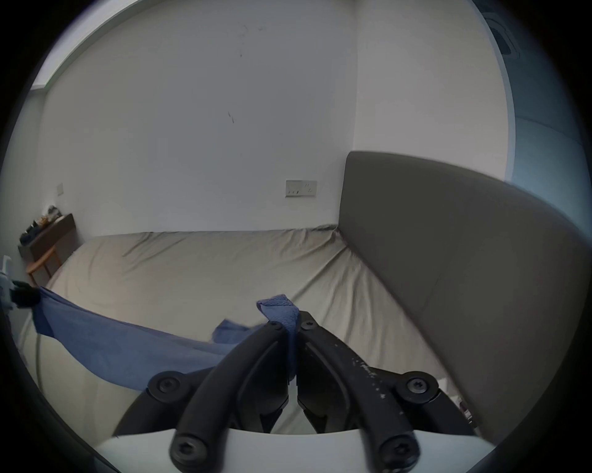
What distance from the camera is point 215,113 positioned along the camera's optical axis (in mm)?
689

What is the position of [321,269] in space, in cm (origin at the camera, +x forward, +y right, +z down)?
(72.9, 10.8, 13.8)

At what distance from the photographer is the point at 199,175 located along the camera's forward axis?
32.42 inches

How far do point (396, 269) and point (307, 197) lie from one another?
26.12 inches

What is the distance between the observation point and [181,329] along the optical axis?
1.314ft

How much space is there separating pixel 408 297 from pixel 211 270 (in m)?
0.726

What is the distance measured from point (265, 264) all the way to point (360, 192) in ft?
1.646

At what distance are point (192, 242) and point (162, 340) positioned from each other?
598 millimetres

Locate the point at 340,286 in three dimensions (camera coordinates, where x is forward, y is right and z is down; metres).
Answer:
(0.636, 0.170, 0.190)

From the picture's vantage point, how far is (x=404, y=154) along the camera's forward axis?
49.7 cm

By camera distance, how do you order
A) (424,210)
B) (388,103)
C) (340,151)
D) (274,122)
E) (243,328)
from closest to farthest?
(424,210) → (243,328) → (388,103) → (274,122) → (340,151)

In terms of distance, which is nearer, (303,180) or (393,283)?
(393,283)

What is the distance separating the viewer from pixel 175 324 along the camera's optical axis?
1.342 feet

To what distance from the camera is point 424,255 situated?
391mm

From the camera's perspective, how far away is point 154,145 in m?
0.665

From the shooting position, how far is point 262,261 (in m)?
0.753

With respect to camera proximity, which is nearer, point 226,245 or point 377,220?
point 377,220

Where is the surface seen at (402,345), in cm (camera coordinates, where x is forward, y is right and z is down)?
(39.5, 31.9, 32.7)

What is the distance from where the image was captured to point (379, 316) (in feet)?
1.664

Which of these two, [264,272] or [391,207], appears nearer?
[391,207]

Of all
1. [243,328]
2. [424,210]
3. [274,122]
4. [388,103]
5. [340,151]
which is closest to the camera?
[424,210]

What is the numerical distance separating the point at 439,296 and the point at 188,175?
1.177 metres

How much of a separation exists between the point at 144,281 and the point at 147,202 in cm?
54.7
